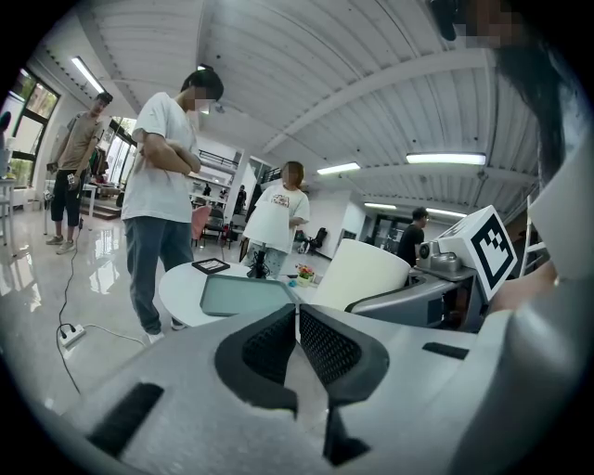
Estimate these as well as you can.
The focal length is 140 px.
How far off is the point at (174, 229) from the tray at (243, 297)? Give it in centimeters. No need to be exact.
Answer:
around 51 centimeters
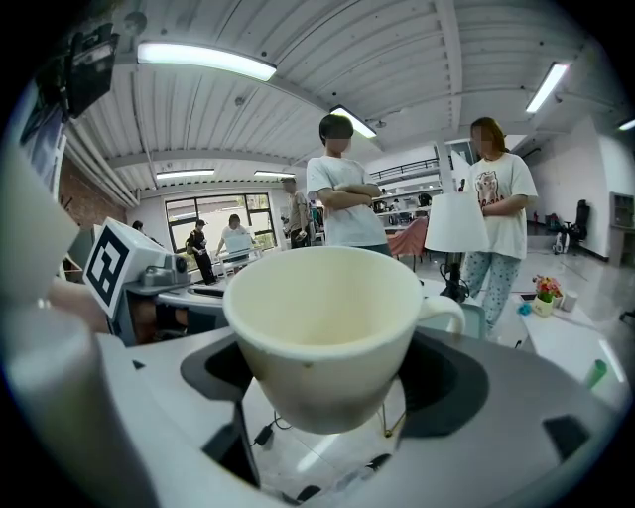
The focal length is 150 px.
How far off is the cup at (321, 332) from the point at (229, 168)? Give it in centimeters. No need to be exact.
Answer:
around 441 centimeters
